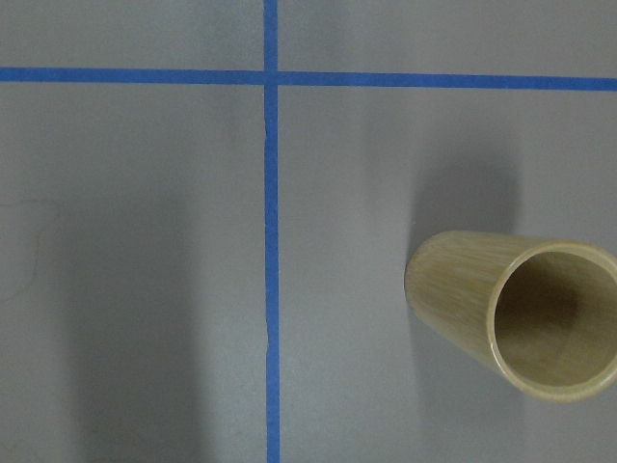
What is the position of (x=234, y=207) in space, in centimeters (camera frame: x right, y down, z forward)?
(-5.6, -1.7, 33.1)

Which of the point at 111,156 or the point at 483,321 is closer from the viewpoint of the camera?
the point at 483,321

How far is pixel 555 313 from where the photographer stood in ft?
0.92

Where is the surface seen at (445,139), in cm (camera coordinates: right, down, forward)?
(10.4, -6.9, 34.1)

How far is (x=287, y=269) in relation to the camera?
0.34 m

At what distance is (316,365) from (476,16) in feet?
0.96

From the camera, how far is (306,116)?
1.089ft

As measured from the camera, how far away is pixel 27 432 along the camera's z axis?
1.070ft

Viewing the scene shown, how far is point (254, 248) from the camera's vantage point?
33.4cm

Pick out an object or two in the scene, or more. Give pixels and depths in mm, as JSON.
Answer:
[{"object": "wooden cup", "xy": [521, 314], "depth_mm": 311}]

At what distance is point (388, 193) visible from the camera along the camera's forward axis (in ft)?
1.11

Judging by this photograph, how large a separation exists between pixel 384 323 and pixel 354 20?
0.23 meters

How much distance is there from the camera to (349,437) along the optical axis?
1.136 feet

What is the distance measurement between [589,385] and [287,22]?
299 millimetres

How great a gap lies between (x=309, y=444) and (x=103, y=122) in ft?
0.94

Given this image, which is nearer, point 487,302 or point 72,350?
point 487,302

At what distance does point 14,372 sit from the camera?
32.4 cm
